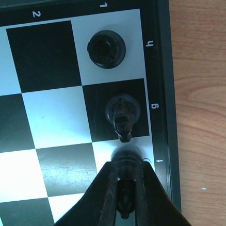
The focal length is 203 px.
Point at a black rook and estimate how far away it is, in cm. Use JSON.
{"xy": [107, 49], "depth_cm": 9.1}
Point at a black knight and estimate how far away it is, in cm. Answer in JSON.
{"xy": [123, 113], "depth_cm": 8.3}
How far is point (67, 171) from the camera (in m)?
0.12
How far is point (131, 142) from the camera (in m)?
0.11
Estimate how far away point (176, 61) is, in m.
0.12
